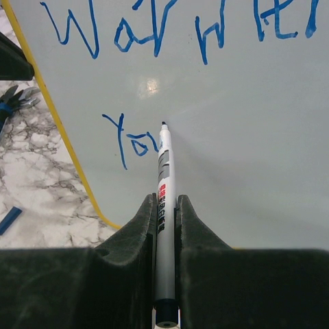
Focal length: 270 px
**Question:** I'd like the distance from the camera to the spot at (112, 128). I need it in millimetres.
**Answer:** 217 millimetres.

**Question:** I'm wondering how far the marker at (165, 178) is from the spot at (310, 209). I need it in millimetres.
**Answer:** 123 millimetres.

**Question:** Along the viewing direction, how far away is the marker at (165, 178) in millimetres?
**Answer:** 150 millimetres.

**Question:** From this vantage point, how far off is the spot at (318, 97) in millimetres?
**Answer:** 146 millimetres.

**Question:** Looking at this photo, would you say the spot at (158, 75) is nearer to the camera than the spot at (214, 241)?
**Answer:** No.

